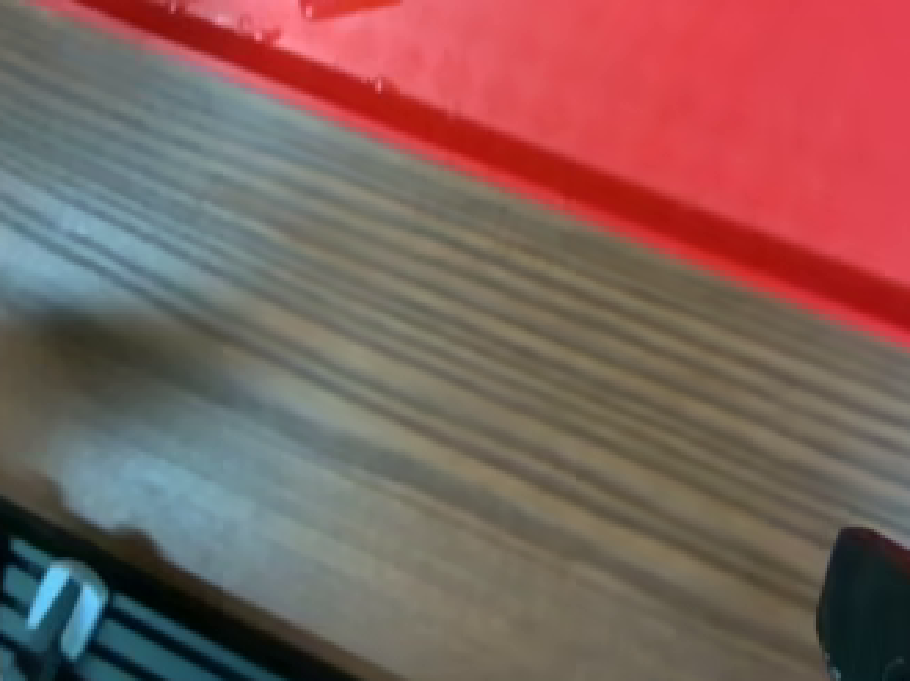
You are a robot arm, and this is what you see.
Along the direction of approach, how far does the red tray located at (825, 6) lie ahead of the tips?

20.1cm or so.

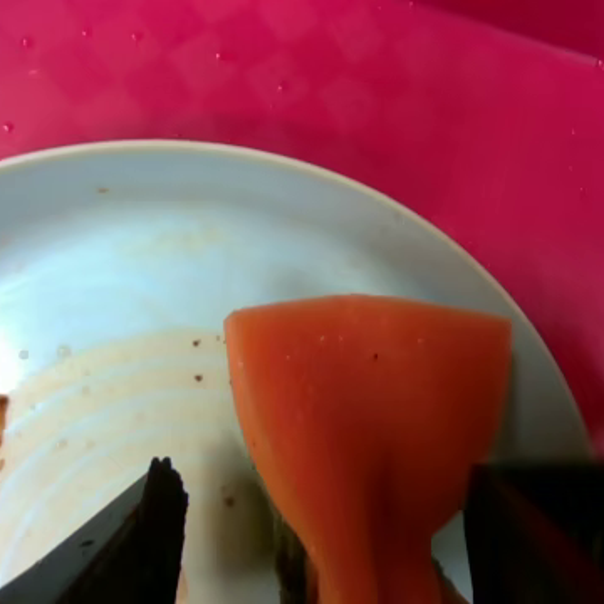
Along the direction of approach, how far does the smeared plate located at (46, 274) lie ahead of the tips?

3.4cm or so.

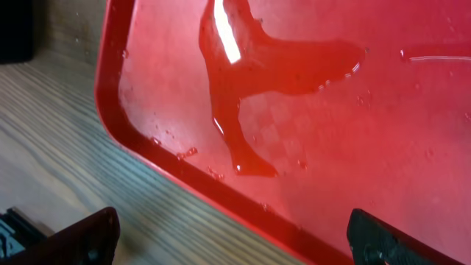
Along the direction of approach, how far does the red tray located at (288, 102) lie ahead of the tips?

8.8cm or so.

